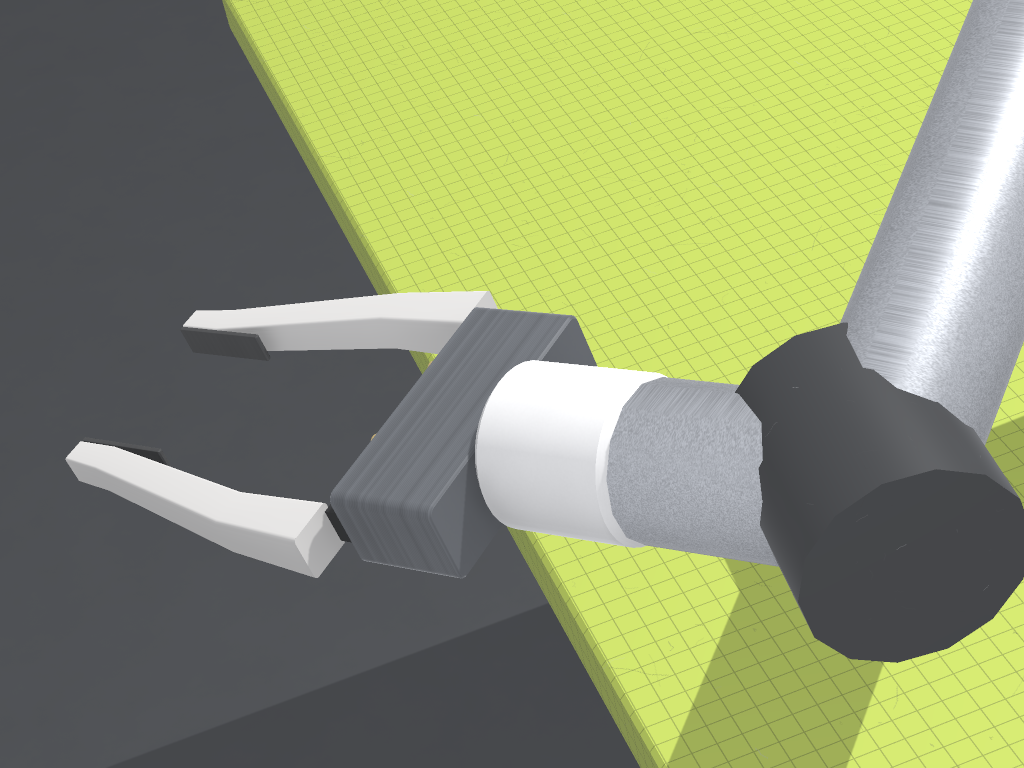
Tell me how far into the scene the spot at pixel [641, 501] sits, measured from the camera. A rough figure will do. 604 millimeters
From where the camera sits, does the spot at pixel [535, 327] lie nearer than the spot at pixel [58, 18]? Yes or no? yes
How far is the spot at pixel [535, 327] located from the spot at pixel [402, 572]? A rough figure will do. 1160 millimeters
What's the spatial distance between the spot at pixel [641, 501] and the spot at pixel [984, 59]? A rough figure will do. 161 millimeters
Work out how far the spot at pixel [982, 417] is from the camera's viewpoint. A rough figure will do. 581 millimeters
